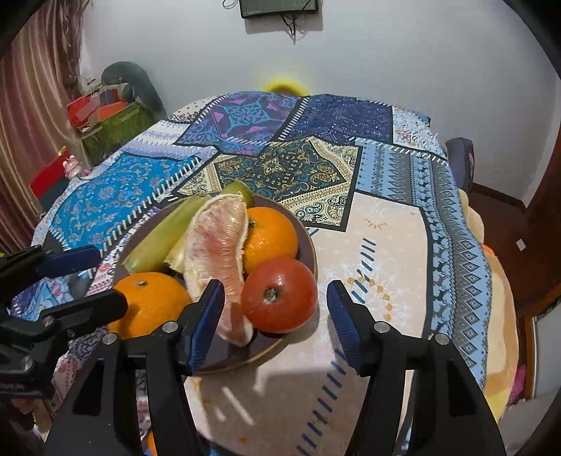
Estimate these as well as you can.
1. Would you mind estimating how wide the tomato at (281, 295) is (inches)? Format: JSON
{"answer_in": 1.8}
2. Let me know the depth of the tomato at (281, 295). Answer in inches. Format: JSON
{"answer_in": 4.6}
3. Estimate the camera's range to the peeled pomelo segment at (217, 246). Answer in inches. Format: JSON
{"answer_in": 5.8}
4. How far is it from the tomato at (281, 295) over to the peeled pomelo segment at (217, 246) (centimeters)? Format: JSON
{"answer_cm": 5.8}
